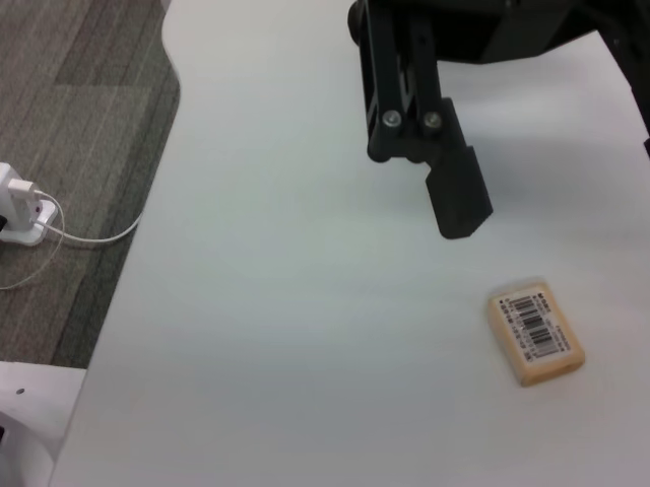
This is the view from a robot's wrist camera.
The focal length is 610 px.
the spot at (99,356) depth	0.235 metres.
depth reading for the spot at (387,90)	0.167 metres.
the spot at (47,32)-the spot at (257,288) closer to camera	The spot at (257,288).
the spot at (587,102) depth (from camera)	0.278 metres.
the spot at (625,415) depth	0.207 metres.
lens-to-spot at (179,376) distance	0.227 metres.
